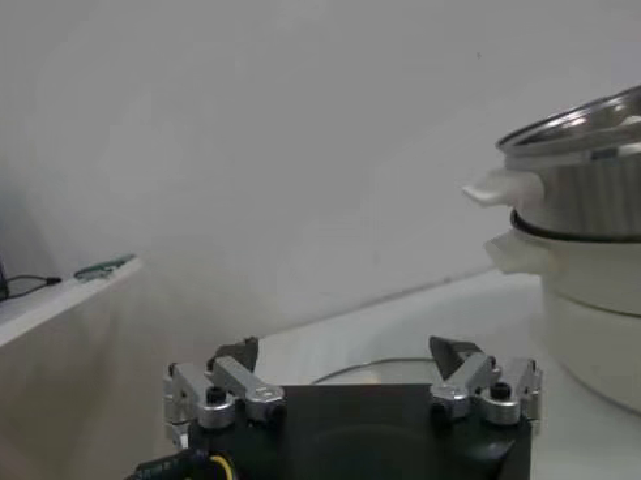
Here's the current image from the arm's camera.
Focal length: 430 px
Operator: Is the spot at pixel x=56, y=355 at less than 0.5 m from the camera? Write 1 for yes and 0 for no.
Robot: 0
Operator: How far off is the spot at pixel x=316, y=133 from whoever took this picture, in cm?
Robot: roughly 68.2 cm
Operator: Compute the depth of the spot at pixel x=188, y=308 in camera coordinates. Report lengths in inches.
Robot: roughly 30.5 in
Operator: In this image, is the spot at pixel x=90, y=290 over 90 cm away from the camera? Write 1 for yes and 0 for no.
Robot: 0
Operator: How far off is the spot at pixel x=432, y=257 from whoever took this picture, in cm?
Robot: roughly 70.1 cm
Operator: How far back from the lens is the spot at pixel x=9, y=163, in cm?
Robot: roughly 75.8 cm
